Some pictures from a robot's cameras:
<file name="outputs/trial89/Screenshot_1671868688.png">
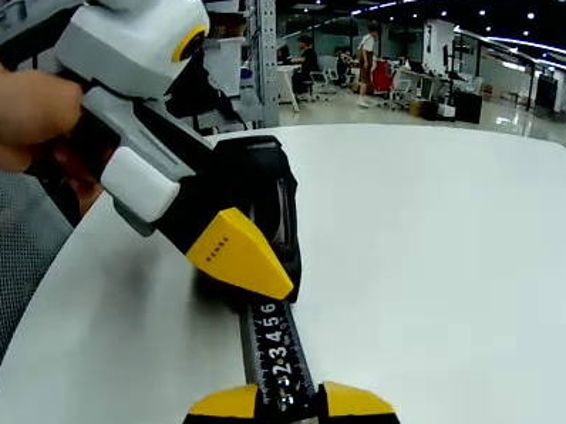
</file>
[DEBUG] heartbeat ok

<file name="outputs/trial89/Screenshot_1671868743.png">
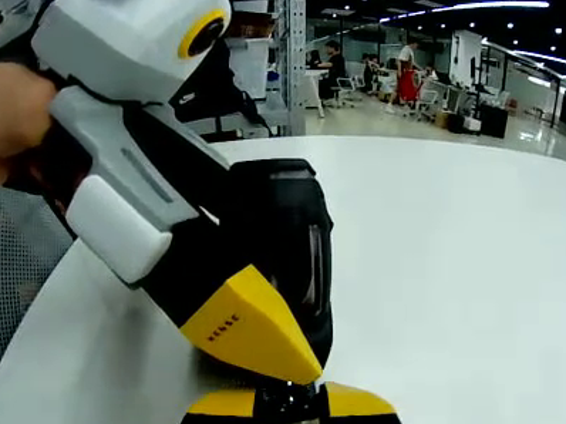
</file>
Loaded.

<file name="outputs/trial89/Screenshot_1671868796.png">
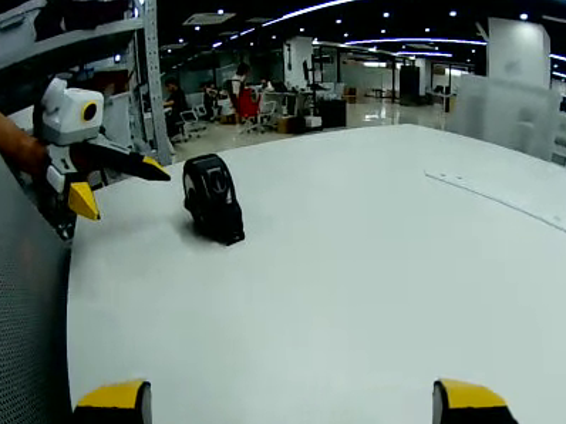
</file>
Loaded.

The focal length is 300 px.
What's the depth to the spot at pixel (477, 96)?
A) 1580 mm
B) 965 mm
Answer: B
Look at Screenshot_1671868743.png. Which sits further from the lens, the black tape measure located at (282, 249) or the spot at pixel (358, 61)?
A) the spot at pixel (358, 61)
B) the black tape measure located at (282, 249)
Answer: A
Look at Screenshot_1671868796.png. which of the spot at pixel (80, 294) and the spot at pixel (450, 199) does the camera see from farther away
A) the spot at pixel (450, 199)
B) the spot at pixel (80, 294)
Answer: A
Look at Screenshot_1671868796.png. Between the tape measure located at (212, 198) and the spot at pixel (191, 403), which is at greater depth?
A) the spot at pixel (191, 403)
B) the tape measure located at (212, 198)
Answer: B
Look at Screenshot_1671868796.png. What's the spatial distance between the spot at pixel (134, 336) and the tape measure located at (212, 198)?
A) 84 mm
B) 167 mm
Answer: B
